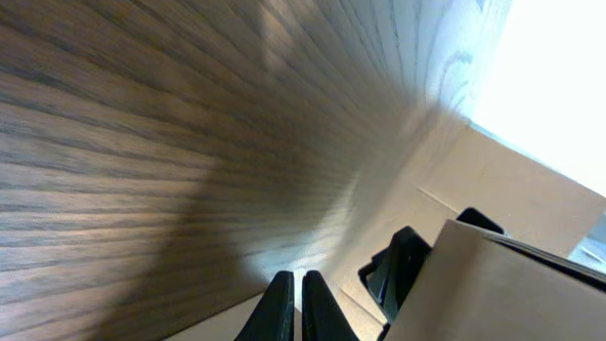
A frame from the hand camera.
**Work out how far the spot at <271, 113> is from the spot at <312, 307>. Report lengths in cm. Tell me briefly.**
~7.3 cm

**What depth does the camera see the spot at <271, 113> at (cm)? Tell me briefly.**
Depth: 12.1 cm.

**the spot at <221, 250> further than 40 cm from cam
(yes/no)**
no

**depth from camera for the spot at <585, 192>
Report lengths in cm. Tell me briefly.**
79.6 cm from the camera.

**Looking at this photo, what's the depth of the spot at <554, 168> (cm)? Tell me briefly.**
The camera is 82.7 cm from the spot at <554, 168>.

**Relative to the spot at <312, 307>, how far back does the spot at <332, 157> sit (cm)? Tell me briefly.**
The spot at <332, 157> is 13.4 cm farther back.

